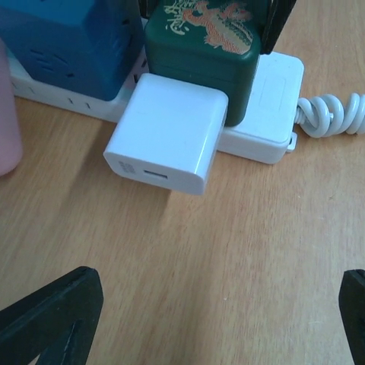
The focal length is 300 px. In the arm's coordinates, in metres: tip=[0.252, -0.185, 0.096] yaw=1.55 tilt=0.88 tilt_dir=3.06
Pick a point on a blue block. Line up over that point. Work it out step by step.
Blue block: at (63, 45)
Going straight down, the gripper lands at: (212, 299)
Offset right in the picture ~ -0.082 m
Offset up in the picture ~ 0.117 m
Picture right, in the arm's axes = (cos(yaw), sin(yaw)) = (cos(1.55), sin(1.55)) = (0.021, 1.000)
Picture up, in the arm's axes = (-sin(yaw), cos(yaw)) = (-1.000, 0.021)
Move = offset right * picture right + offset up * picture up = -0.082 * (0.021, 1.000) + 0.117 * (-1.000, 0.021) = (-0.119, -0.080) m
Goal = tip + move = (0.252, -0.185) + (-0.119, -0.080) = (0.133, -0.265) m
Distance to move = sqrt((-0.119)**2 + (-0.080)**2) = 0.143 m
Lined up to begin with (within 0.02 m)? 0.143 >= 0.02, so no
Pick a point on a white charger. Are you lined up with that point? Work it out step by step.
White charger: at (170, 137)
Going straight down, the gripper lands at: (212, 299)
Offset right in the picture ~ -0.024 m
Offset up in the picture ~ 0.069 m
Picture right, in the arm's axes = (cos(yaw), sin(yaw)) = (cos(1.55), sin(1.55)) = (0.021, 1.000)
Picture up, in the arm's axes = (-sin(yaw), cos(yaw)) = (-1.000, 0.021)
Move = offset right * picture right + offset up * picture up = -0.024 * (0.021, 1.000) + 0.069 * (-1.000, 0.021) = (-0.070, -0.023) m
Goal = tip + move = (0.252, -0.185) + (-0.070, -0.023) = (0.182, -0.208) m
Distance to move = sqrt((-0.070)**2 + (-0.023)**2) = 0.074 m
Lined up (within 0.02 m)? 0.074 >= 0.02, so no
